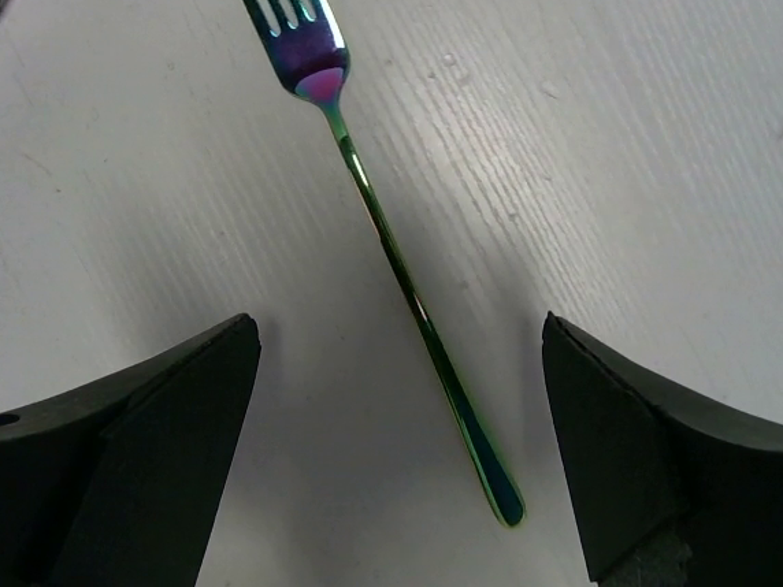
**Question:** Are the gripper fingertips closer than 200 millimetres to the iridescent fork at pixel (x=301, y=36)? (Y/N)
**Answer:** Y

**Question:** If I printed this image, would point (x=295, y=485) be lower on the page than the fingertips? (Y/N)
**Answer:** Y

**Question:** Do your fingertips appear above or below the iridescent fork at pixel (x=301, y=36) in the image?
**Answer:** below

